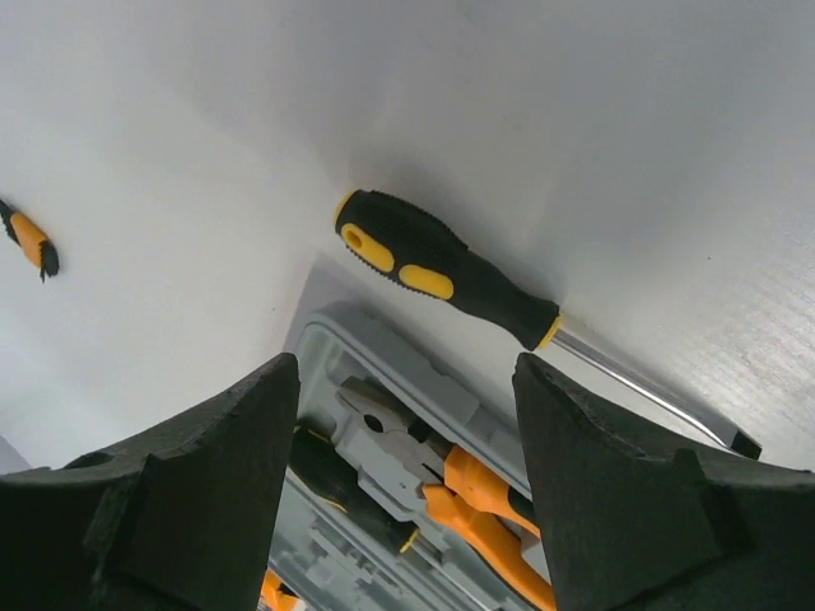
Suppose the robot wants the tiny orange-black block located at <38, 248> dead centre in its view. Should it rotate the camera left or right?
Left
From the viewpoint of someone looking back toward the camera, is the tiny orange-black block located at <38, 248> on their right or left?
Right
